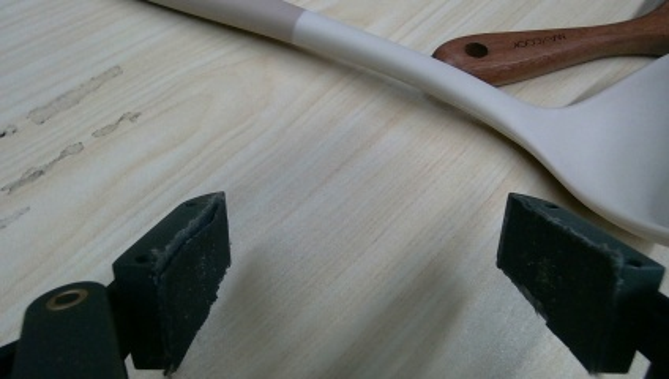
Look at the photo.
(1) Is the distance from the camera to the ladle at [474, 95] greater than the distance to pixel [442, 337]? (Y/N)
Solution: Y
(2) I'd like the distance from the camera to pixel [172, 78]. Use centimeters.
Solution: 14.4 cm
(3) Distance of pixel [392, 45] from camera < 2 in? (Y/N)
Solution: N
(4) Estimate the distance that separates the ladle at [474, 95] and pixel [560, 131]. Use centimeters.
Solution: 3.9 cm
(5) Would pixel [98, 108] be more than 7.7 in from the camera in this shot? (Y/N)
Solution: N
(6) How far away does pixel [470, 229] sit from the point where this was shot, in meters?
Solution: 0.121 m
